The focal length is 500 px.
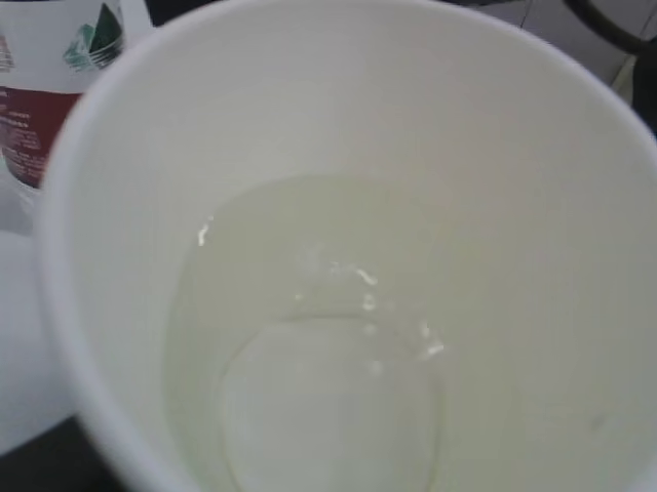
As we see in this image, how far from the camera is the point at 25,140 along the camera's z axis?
20.2cm

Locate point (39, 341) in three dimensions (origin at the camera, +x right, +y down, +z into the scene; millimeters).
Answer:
(-122, 48, 215)

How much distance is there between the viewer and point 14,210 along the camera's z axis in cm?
26.2

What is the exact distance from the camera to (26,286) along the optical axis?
0.764 feet

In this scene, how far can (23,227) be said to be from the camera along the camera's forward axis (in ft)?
0.841

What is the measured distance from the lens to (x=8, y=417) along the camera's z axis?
193 mm

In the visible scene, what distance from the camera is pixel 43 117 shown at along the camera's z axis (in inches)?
7.58

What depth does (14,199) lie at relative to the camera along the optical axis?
0.267 meters

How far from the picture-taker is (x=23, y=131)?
0.199 metres

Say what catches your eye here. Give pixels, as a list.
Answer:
- water (329, 349)

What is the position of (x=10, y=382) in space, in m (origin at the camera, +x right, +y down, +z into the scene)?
(-0.126, 0.061, 0.202)
